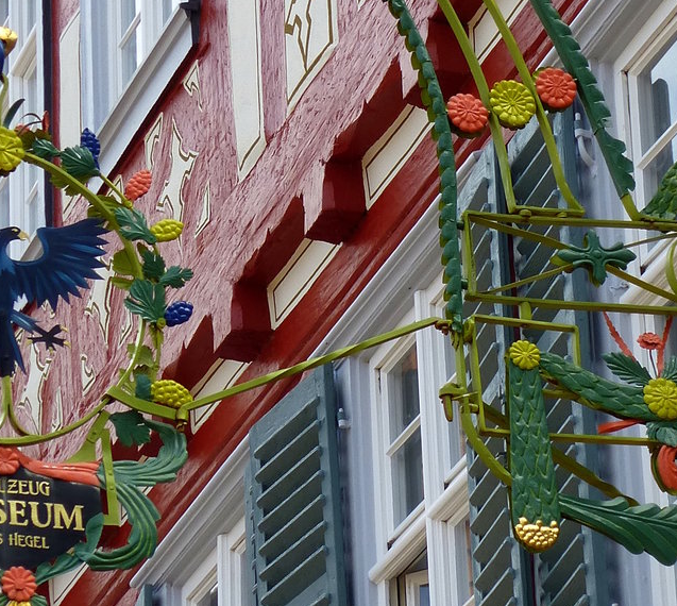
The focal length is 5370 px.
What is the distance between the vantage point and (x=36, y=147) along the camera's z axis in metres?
10.8

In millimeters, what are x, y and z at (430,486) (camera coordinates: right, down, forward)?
(259, 513, 15025)

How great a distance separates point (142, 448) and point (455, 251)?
8.42m

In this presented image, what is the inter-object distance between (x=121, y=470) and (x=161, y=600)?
8.74 meters

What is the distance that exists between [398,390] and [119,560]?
5803 millimetres

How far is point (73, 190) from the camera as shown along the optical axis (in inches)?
423

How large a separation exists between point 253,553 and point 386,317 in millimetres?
1143

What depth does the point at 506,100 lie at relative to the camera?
34.1 feet

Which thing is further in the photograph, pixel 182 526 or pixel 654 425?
pixel 182 526

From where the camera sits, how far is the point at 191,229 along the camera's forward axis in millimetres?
18930

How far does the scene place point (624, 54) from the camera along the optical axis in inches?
541

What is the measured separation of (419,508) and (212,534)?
3.36 meters

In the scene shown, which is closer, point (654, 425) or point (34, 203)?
point (654, 425)

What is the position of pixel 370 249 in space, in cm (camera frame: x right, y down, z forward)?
(10, -16, 1624)

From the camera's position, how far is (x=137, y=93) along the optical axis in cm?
2020

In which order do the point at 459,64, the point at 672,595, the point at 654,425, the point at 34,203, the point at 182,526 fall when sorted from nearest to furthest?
1. the point at 654,425
2. the point at 672,595
3. the point at 459,64
4. the point at 182,526
5. the point at 34,203

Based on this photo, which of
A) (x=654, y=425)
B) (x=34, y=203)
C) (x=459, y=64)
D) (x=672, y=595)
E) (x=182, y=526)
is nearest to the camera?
(x=654, y=425)

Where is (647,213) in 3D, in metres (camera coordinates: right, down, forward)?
(0.59, -0.17, 10.24)

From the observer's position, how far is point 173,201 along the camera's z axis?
63.2 ft

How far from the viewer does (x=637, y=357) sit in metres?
13.1

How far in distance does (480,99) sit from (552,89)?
0.15 m

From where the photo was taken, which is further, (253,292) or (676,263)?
(253,292)

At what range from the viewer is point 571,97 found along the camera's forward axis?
10577 mm
